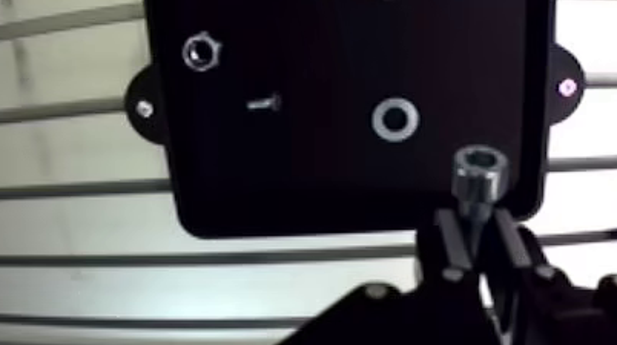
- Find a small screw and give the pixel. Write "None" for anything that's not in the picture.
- (x=264, y=105)
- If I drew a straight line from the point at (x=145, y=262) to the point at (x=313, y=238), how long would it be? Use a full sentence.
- The segment joining the point at (x=145, y=262) and the point at (x=313, y=238) has a length of 0.109 m.
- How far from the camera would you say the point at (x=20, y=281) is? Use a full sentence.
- The camera is separated from the point at (x=20, y=281) by 0.368 m.
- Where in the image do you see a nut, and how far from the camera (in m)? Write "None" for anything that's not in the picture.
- (x=200, y=49), 0.288 m
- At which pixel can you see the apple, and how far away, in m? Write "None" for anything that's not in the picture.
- None
